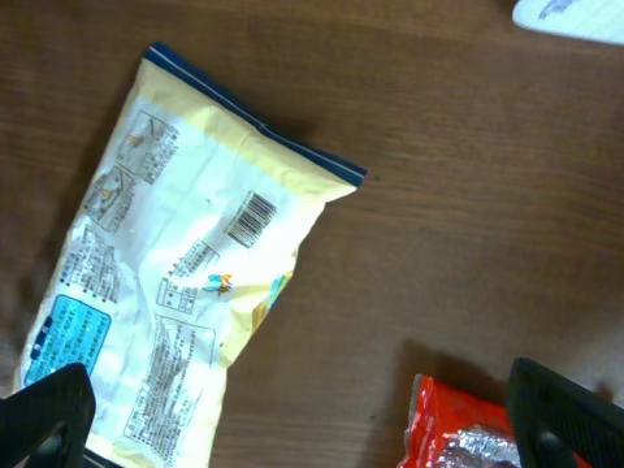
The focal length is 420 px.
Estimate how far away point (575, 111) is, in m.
0.231
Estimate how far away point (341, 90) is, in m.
0.235
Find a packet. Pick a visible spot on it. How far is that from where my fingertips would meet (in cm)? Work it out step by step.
Where the fingertips would meet: at (299, 384), depth: about 9.5 cm
Packet: at (211, 190), depth: about 21.1 cm
Forward = object depth - fingertip depth = 21.1 - 9.5 = 11.6 cm
Right of the fingertips: about -4.5 cm
Down from the fingertips: about -5.6 cm
Distance = sqrt(forward^2 + right^2 + down^2) = sqrt(11.6^2 + (-4.5)^2 + (-5.6)^2) = 13.6 cm
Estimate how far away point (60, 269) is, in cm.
23.5
